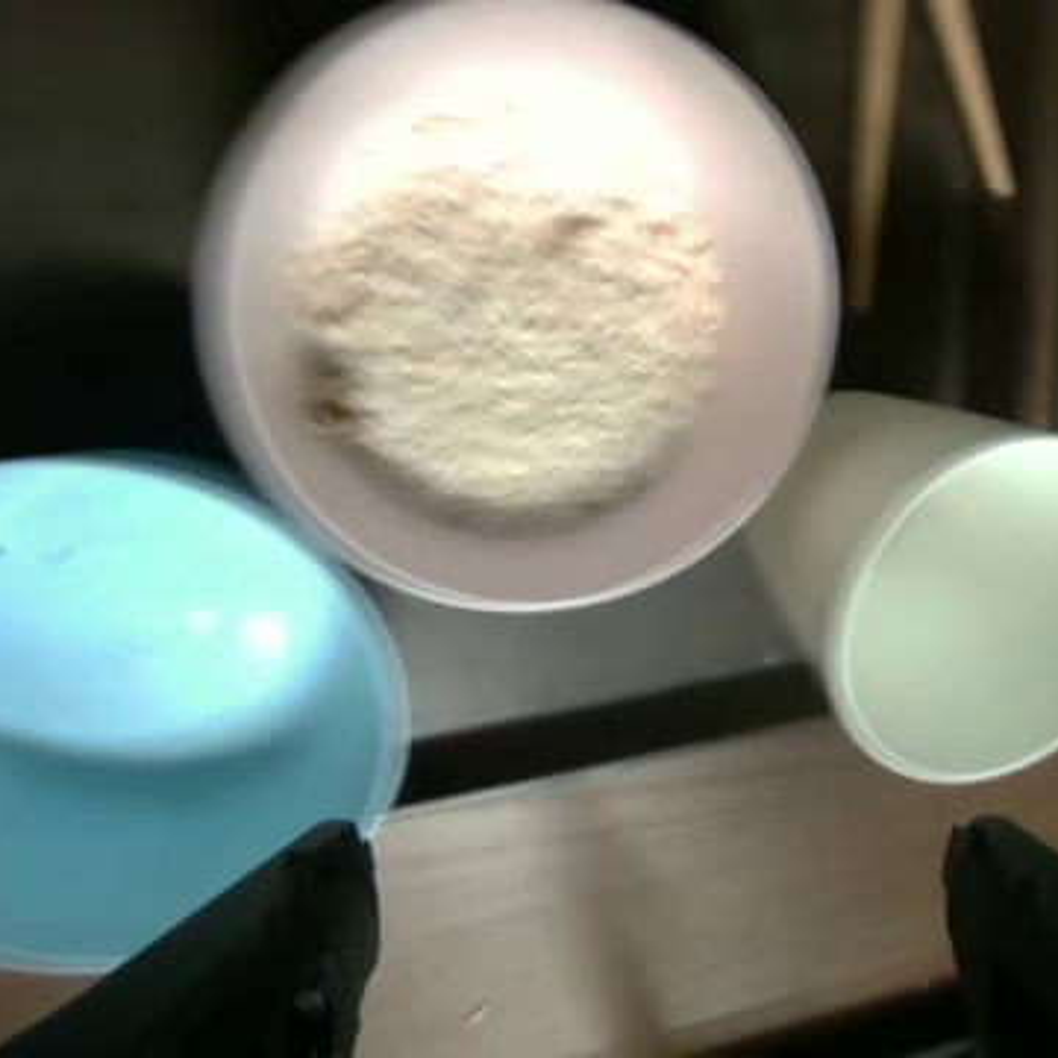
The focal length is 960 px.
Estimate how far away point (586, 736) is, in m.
0.276
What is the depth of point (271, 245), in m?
0.179
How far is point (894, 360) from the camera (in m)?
0.258
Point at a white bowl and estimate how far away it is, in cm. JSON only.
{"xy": [357, 86], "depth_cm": 16.7}
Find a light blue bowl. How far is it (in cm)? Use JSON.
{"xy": [63, 680], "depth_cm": 23.2}
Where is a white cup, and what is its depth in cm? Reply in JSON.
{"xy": [1009, 527], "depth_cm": 22.6}
